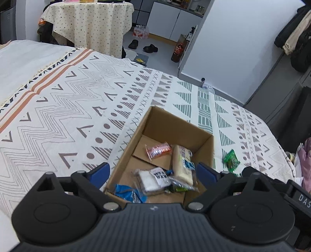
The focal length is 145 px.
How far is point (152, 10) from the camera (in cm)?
187.8
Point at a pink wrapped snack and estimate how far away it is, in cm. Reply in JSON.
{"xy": [158, 150], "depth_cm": 32.0}
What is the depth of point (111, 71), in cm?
52.8
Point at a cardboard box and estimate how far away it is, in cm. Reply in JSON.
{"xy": [126, 153], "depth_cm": 22.3}
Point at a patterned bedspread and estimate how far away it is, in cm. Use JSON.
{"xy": [58, 108], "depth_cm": 34.4}
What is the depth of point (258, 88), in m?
1.338
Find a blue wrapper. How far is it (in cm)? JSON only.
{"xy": [129, 193], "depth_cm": 23.5}
